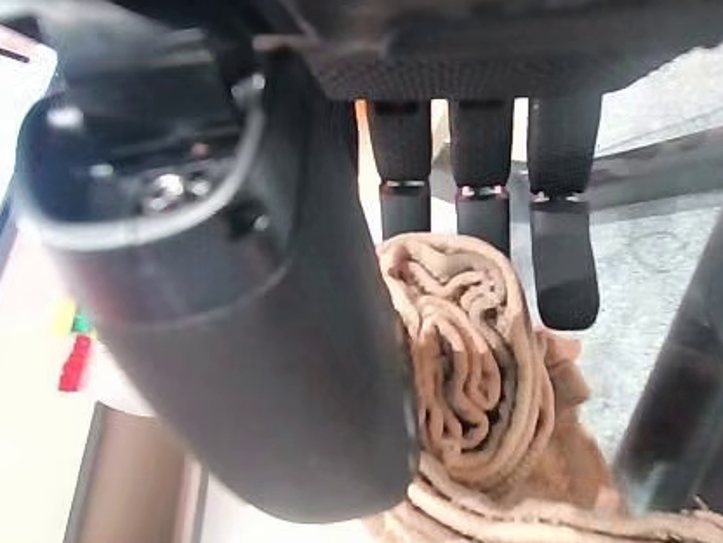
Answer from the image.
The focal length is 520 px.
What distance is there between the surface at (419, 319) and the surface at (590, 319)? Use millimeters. That's roughly 40 mm.
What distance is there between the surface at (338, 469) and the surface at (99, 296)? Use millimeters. That's roughly 49 mm.
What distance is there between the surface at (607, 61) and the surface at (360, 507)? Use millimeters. That's roughly 87 mm.
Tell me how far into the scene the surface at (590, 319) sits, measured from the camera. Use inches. Looks like 4.7 in.
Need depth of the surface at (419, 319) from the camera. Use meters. The depth is 0.124 m.
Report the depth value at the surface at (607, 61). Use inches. 2.3 in or so.
